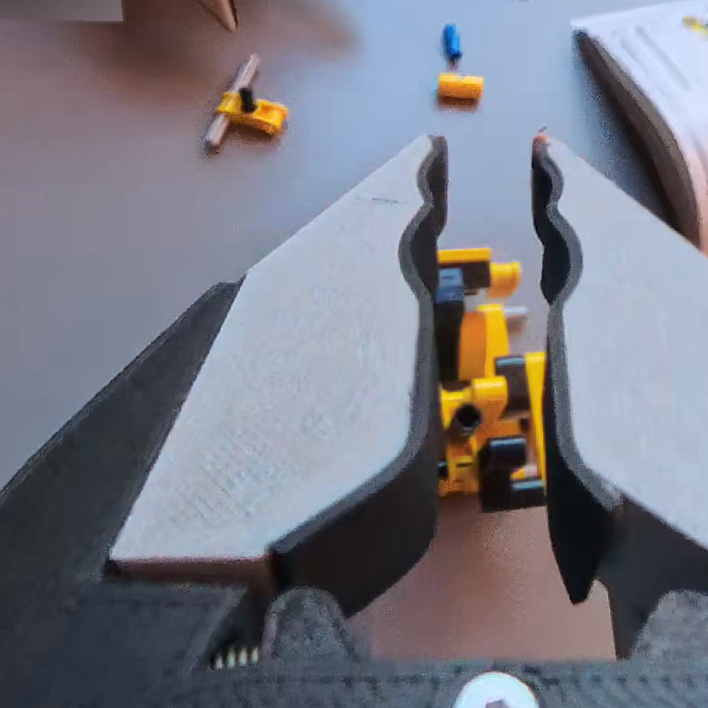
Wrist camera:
distance from camera to the spot at 546,176 (cm):
11
the spot at 651,278 / the spot at 546,176 distance (cm):
3
the spot at 99,572 observed depth (cm):
7
farther object (the spot at 618,649 | the spot at 541,42):
spot at 541,42
the spot at 541,42 / the spot at 205,448 distance (cm):
24
less depth (the spot at 205,448 vs the spot at 428,150):
spot at 205,448
